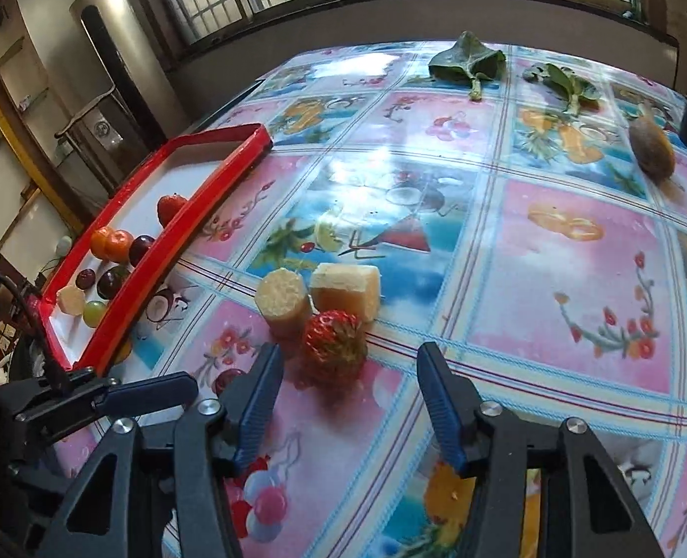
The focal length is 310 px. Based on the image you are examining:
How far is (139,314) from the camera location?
0.20 meters

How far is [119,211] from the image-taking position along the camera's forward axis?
31.3cm

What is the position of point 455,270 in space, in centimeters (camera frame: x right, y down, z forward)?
(5.9, -0.5, 15.3)

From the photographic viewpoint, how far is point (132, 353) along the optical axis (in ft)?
0.59

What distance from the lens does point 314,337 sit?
0.393 feet

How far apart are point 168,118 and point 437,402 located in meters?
2.05

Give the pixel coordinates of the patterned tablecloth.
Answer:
(576, 254)

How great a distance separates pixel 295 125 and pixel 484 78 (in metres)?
0.24

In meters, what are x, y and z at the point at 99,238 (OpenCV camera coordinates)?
(-0.257, -0.041, 0.244)

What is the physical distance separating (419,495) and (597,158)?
268mm

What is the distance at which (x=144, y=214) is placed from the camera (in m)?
0.29

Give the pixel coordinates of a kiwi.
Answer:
(651, 151)

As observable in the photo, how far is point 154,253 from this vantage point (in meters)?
0.20

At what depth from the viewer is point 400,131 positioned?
0.25 m

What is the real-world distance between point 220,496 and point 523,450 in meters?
0.07

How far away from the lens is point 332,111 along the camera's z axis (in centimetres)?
31.2

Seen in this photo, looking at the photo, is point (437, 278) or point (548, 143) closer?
point (437, 278)

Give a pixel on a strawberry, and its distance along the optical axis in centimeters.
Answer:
[335, 346], 11.8 centimeters

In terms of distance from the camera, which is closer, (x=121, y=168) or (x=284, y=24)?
(x=284, y=24)

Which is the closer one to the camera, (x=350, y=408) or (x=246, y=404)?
(x=246, y=404)
